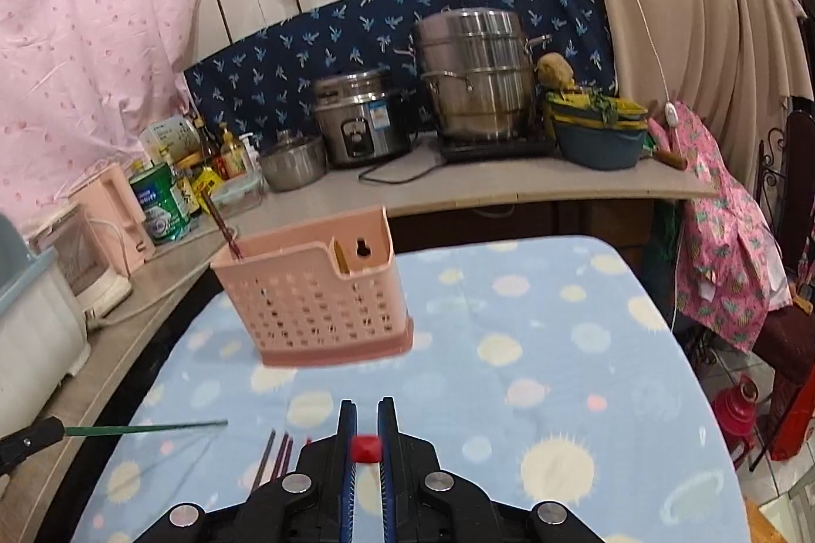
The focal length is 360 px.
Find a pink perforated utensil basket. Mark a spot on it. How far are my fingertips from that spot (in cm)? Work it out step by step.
Where the fingertips would meet: at (371, 422), depth: about 12.9 cm
Pink perforated utensil basket: at (305, 313), depth: about 36.9 cm
Forward = object depth - fingertip depth = 36.9 - 12.9 = 24.0 cm
Right of the fingertips: about -6.5 cm
Down from the fingertips: about -4.6 cm
Total distance = sqrt(forward^2 + right^2 + down^2) = sqrt(24.0^2 + (-6.5)^2 + (-4.6)^2) = 25.3 cm
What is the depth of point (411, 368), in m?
0.371
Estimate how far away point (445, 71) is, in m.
0.642
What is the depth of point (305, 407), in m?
0.363
